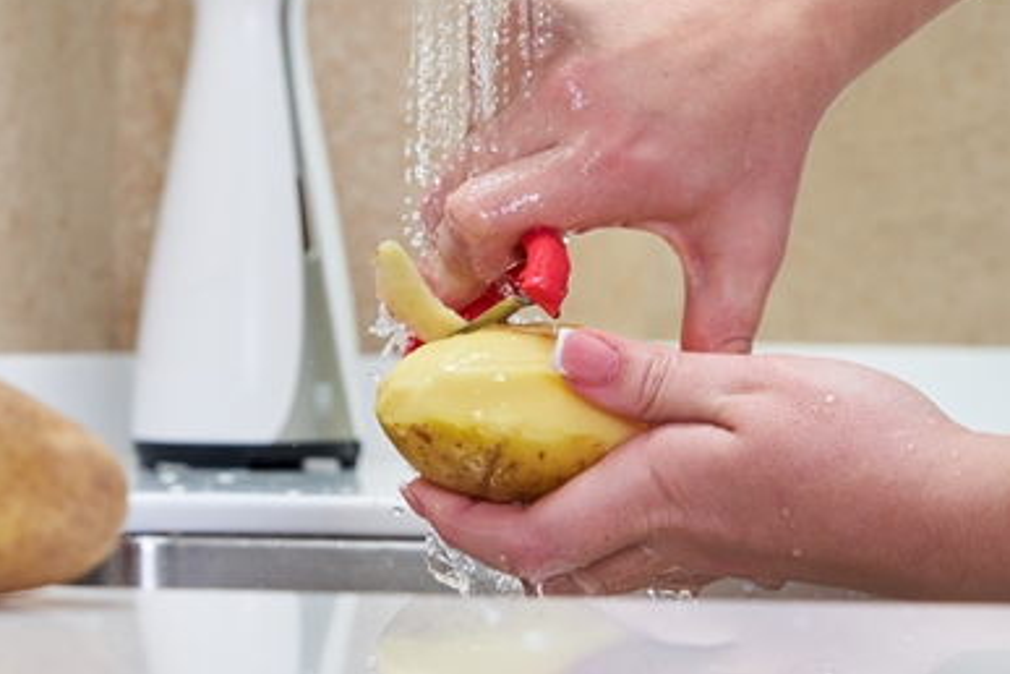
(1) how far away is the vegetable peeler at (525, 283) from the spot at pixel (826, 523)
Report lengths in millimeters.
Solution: 135 mm.
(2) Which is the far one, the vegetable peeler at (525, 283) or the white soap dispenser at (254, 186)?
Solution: The white soap dispenser.
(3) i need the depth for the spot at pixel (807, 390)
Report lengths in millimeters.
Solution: 886 mm.
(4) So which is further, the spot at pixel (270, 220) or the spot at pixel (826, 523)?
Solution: The spot at pixel (270, 220).
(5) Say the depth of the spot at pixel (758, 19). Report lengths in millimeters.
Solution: 1030 mm.
